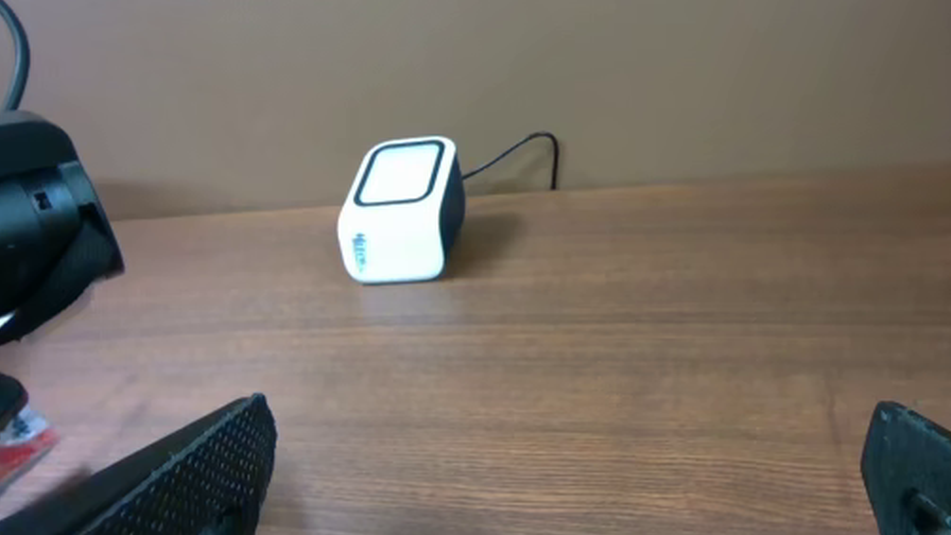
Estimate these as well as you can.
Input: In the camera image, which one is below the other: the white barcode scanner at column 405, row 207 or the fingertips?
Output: The fingertips.
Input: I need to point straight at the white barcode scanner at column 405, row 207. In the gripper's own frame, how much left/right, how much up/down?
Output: Left: 13.7 cm / down: 14.0 cm.
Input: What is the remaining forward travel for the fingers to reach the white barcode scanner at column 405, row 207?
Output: 38.5 cm.
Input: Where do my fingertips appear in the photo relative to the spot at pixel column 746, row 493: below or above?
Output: Above.
